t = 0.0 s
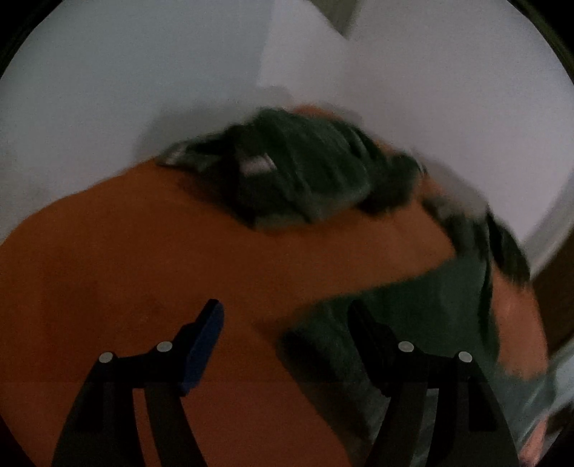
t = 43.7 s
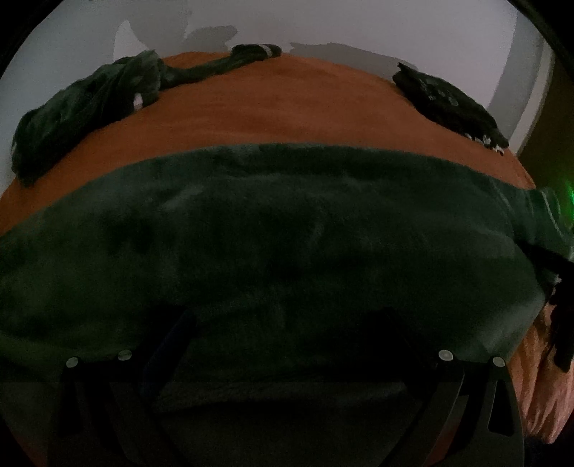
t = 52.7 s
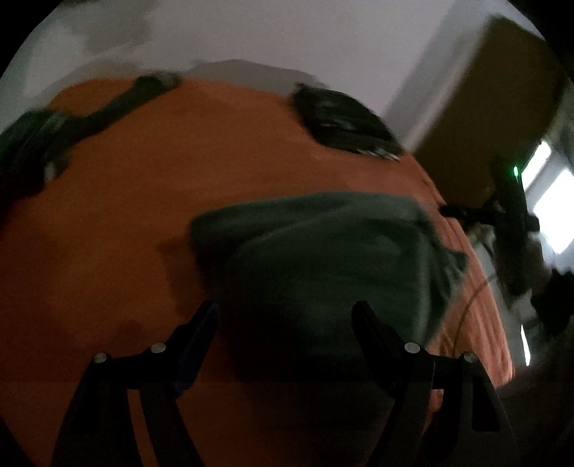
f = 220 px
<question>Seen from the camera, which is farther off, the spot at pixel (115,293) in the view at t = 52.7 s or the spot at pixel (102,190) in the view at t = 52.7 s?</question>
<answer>the spot at pixel (102,190) in the view at t = 52.7 s</answer>
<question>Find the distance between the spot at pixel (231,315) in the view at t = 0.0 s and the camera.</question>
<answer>approximately 0.196m</answer>
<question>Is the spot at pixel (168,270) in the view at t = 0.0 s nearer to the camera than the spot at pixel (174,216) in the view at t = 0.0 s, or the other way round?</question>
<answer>the spot at pixel (168,270) in the view at t = 0.0 s</answer>
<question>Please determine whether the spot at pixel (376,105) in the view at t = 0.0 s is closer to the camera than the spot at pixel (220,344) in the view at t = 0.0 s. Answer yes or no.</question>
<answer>no</answer>
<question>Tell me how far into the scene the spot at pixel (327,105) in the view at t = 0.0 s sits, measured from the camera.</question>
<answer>approximately 0.768m</answer>
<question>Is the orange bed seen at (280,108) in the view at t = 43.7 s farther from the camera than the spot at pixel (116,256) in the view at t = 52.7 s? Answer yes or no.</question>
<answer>yes</answer>
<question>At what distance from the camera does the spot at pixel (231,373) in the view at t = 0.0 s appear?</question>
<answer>approximately 0.159m</answer>
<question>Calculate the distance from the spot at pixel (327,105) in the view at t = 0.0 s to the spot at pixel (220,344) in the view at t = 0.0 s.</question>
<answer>approximately 0.895m</answer>
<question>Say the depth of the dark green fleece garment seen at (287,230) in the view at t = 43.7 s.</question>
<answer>approximately 0.120m</answer>
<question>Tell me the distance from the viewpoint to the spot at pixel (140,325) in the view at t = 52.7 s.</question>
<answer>approximately 0.157m</answer>
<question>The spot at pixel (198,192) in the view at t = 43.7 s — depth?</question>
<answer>approximately 0.127m</answer>
